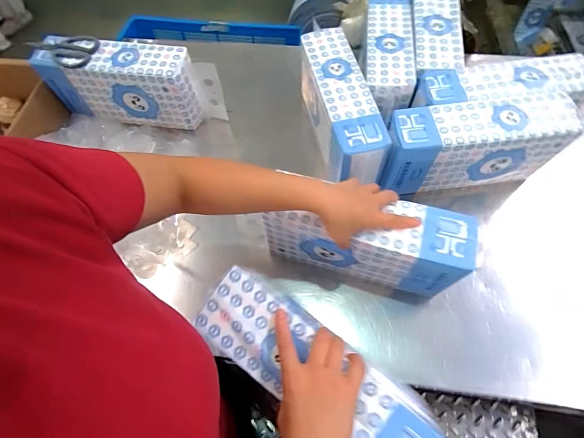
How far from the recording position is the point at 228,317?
42.0cm

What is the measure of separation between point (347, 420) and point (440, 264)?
0.848 feet

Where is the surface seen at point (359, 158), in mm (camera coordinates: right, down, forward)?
(116, -103, 596)

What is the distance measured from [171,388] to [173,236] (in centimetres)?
44.5

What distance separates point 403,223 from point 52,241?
42.7 centimetres

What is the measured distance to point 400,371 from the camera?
0.573 meters

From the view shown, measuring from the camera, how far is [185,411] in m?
0.287

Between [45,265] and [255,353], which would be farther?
[255,353]

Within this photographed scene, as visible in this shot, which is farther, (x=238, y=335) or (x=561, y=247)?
(x=561, y=247)

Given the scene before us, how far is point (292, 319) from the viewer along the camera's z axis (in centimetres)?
41.3

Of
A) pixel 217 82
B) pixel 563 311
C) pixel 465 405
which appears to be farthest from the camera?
pixel 465 405

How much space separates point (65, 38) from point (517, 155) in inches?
36.32

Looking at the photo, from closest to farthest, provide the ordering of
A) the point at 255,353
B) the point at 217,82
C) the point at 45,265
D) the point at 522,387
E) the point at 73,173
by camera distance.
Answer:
the point at 45,265
the point at 73,173
the point at 255,353
the point at 522,387
the point at 217,82

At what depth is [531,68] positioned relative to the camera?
0.652 metres

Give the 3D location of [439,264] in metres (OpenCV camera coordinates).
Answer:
(0.211, 0.066, 0.497)

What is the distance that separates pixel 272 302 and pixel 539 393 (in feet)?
1.524

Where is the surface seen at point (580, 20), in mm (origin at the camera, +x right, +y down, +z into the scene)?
(1496, -1031, 1806)

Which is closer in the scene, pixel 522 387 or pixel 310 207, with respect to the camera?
pixel 310 207

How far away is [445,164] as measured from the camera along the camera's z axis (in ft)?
2.064

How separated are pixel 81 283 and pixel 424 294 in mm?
540

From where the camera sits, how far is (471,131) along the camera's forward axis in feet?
1.917

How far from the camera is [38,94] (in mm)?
775

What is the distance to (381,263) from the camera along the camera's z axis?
21.48 inches
